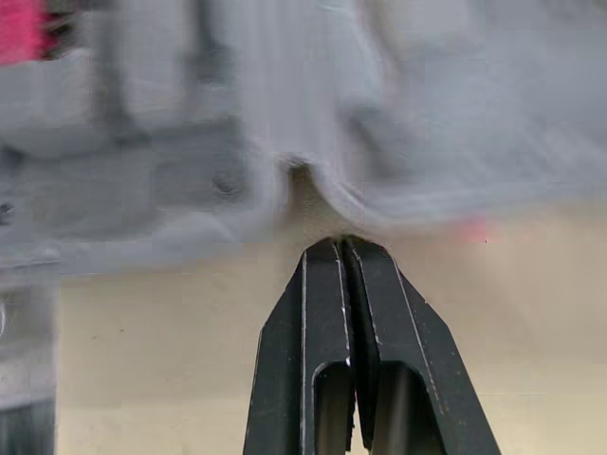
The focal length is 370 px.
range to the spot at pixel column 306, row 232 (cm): 10
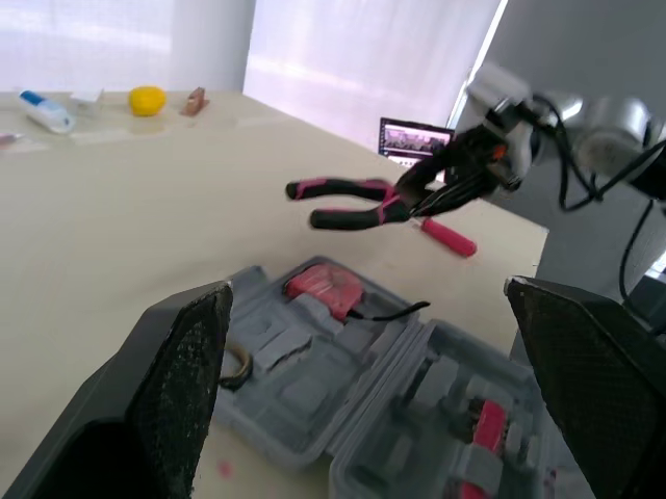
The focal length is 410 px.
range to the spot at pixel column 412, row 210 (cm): 37
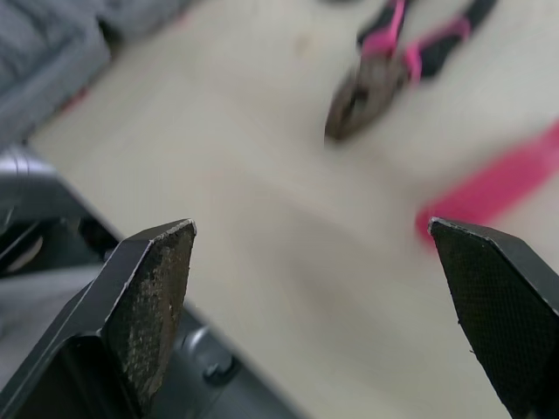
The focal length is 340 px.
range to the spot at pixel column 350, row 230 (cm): 15
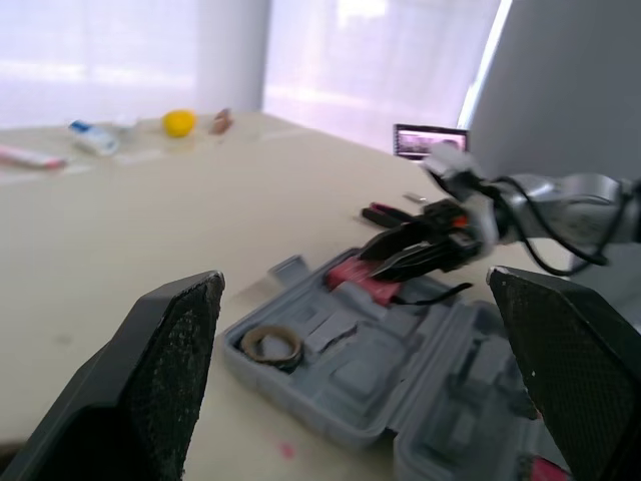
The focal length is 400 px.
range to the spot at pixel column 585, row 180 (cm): 36
